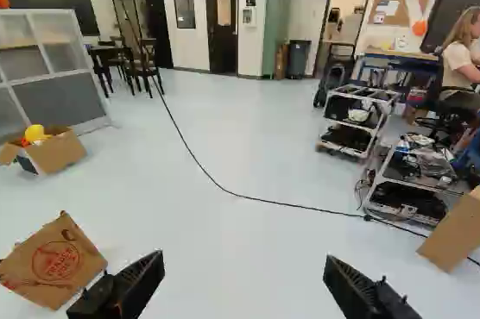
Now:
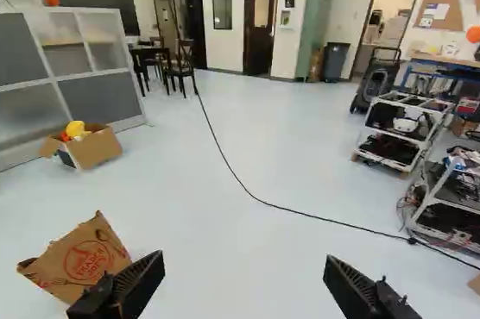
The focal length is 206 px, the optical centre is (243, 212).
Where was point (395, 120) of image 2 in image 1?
[350, 111]
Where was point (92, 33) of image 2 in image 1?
[47, 34]
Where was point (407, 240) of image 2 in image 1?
[364, 217]
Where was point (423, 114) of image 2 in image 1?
[373, 104]
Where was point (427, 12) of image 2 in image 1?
[379, 9]
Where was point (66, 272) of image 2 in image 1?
[35, 272]
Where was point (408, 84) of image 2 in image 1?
[364, 78]
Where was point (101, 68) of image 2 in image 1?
[59, 70]
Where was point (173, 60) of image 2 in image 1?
[137, 60]
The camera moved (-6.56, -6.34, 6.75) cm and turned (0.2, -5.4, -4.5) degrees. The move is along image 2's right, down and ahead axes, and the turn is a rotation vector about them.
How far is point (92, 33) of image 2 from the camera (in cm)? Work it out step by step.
In image 1: (47, 34)
Lens distortion: too large to triangulate
Estimated depth ≈ 209.2 cm
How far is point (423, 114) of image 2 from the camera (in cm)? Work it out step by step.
In image 1: (373, 104)
Lens distortion: too large to triangulate
Estimated depth ≈ 162.6 cm
